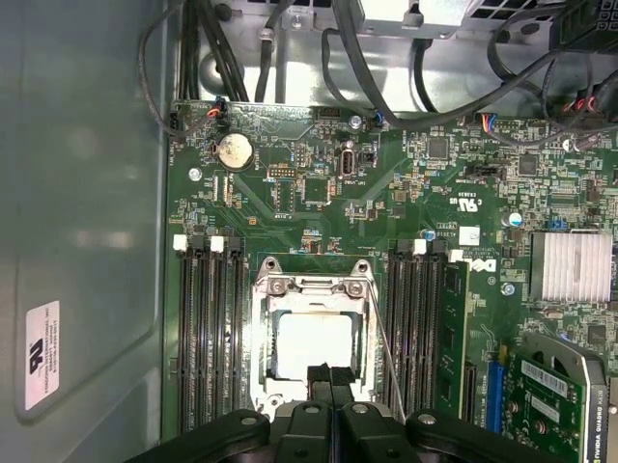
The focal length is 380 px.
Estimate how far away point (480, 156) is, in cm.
23.9
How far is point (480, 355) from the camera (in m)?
0.243
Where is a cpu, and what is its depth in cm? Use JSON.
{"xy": [315, 344], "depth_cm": 22.9}
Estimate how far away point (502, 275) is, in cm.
24.2
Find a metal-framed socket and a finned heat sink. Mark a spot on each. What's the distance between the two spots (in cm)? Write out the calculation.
Metal-framed socket: pixel (266, 333), depth ≈ 23.1 cm
Finned heat sink: pixel (570, 265), depth ≈ 23.3 cm
Gap across the image ≈ 19.2 cm
Depth gap = 23.3 - 23.1 = 0.2 cm
Distance = √(gap across the image² + depth gap²) = √(19.2² + 0.2²) = 19.2 cm
